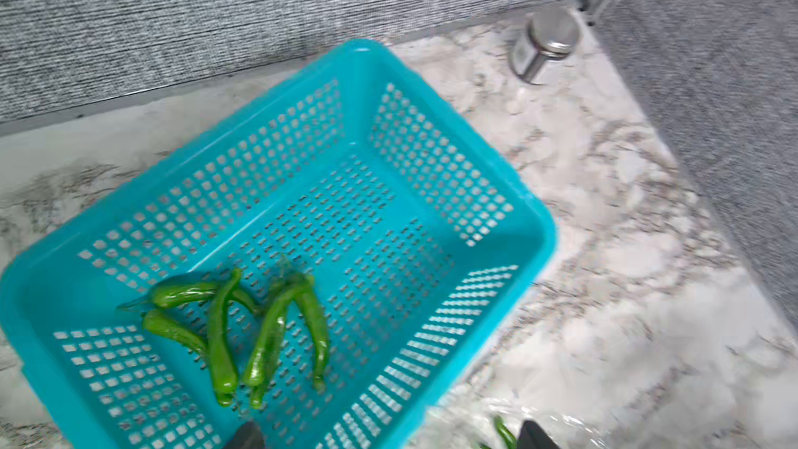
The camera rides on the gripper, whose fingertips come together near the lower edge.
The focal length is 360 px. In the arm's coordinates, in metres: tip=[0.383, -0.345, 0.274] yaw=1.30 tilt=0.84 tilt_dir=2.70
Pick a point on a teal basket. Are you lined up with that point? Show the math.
Teal basket: pixel (347, 179)
Going straight down, the gripper lands at: (327, 394)
Gap right in the picture ≈ 0.012 m
Gap up in the picture ≈ 0.210 m
Picture right, in the arm's axes = (cos(yaw), sin(yaw)) = (cos(1.30), sin(1.30)) = (0.267, 0.964)
Picture up, in the arm's axes = (-sin(yaw), cos(yaw)) = (-0.964, 0.267)
Move = gap right × picture right + gap up × picture up = 0.012 × (0.267, 0.964) + 0.210 × (-0.964, 0.267) = (-0.199, 0.068) m
New position = tip + move = (0.383, -0.345) + (-0.199, 0.068) = (0.184, -0.277) m
Length of the move = √((-0.199)² + 0.068²) = 0.210 m
Lined up (within 0.02 m)? 0.210 ≥ 0.02, so no
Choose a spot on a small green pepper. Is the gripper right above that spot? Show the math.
Small green pepper: pixel (162, 326)
Going straight down, the gripper lands at: (327, 394)
Gap right in the picture ≈ -0.144 m
Gap up in the picture ≈ 0.052 m
Picture right, in the arm's axes = (cos(yaw), sin(yaw)) = (cos(1.30), sin(1.30)) = (0.267, 0.964)
Picture up, in the arm's axes = (-sin(yaw), cos(yaw)) = (-0.964, 0.267)
Move = gap right × picture right + gap up × picture up = -0.144 × (0.267, 0.964) + 0.052 × (-0.964, 0.267) = (-0.089, -0.125) m
New position = tip + move = (0.383, -0.345) + (-0.089, -0.125) = (0.294, -0.470) m
Length of the move = √((-0.089)² + (-0.125)²) = 0.153 m
Lined up (within 0.02 m)? 0.153 ≥ 0.02, so no
